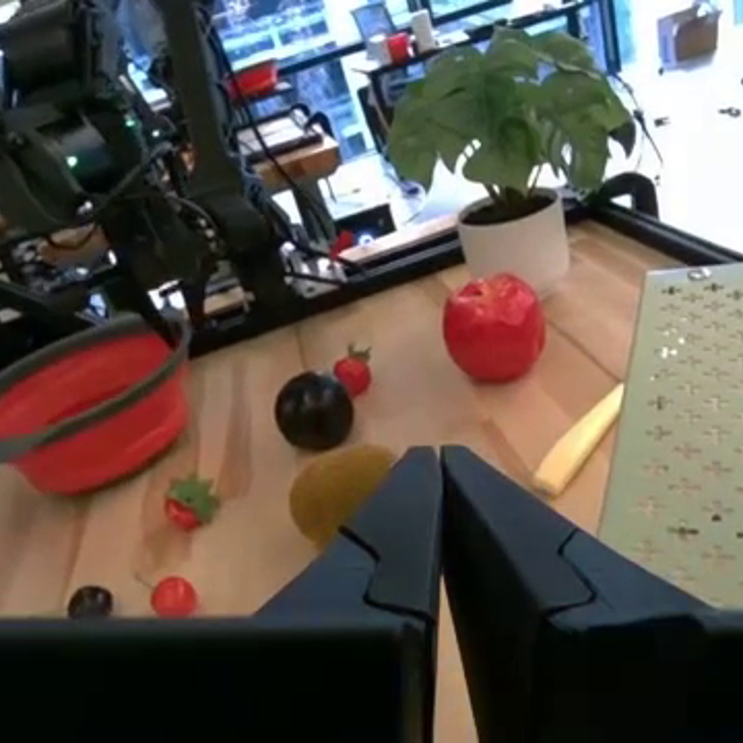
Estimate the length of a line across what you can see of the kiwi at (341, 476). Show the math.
Physical size ≈ 6.2 cm
Edge pixels: (297, 526), (369, 446)
Size in the image = sqrt((369 - 297)^2 + (526 - 446)^2) = 108 px
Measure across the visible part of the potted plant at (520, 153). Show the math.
Physical size ≈ 16.0 cm
Edge pixels: (401, 101), (593, 186)
Size in the image = sqrt((593 - 401)^2 + (186 - 101)^2) = 210 px
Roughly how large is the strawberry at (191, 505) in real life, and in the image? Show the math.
Physical size ≈ 3.6 cm
Edge pixels: (191, 475), (191, 529)
Size in the image = 529 - 475 = 54 px
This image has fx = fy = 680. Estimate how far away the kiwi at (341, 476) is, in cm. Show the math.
Distance = focal length * physical size / size in the image = 680 * 6.2 / 108 = 39.0 cm
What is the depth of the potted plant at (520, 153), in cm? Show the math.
Distance = focal length * physical size / size in the image = 680 * 16.0 / 210 = 51.8 cm
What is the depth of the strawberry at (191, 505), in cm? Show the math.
Distance = focal length * physical size / size in the image = 680 * 3.6 / 54 = 45.3 cm
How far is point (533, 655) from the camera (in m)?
0.061
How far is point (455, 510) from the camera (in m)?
0.086
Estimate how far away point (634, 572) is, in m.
0.066
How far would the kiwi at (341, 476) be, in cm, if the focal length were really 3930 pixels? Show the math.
Distance = focal length * physical size / size in the image = 3930 * 6.2 / 108 = 225.6 cm
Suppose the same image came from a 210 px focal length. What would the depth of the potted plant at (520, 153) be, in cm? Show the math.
Distance = focal length * physical size / size in the image = 210 * 16.0 / 210 = 16.0 cm
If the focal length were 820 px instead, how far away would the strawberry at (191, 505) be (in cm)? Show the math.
Distance = focal length * physical size / size in the image = 820 * 3.6 / 54 = 54.7 cm
